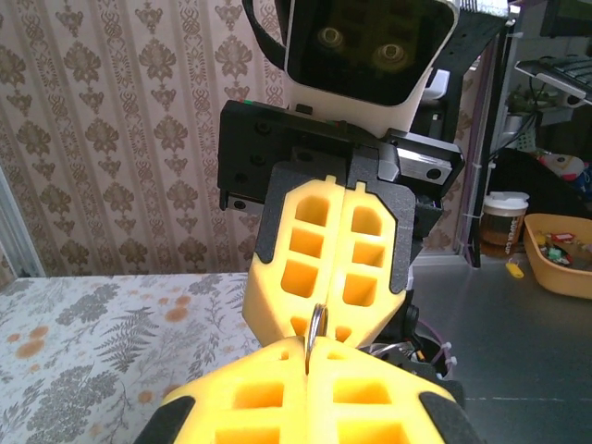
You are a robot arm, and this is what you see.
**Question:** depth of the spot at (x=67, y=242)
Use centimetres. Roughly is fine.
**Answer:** 83 centimetres

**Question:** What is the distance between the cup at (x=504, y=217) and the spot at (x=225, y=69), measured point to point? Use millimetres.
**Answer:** 641 millimetres

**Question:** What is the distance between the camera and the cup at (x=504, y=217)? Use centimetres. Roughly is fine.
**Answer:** 76 centimetres

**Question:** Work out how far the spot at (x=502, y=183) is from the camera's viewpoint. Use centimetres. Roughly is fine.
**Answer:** 77 centimetres

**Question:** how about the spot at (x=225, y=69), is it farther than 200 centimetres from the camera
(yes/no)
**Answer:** No

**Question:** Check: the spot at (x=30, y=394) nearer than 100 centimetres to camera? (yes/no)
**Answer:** Yes

